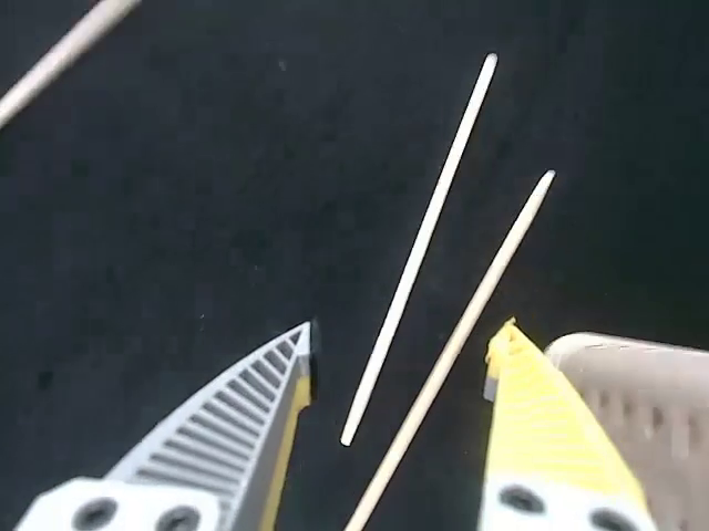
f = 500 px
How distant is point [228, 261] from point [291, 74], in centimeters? About 10 cm, straight-line.
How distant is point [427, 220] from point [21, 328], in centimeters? About 19 cm, straight-line.
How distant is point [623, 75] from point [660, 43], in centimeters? About 3 cm, straight-line.
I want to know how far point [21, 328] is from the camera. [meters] Maybe 0.23 m.
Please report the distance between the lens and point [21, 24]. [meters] 0.25 m from the camera.
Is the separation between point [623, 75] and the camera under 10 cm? No
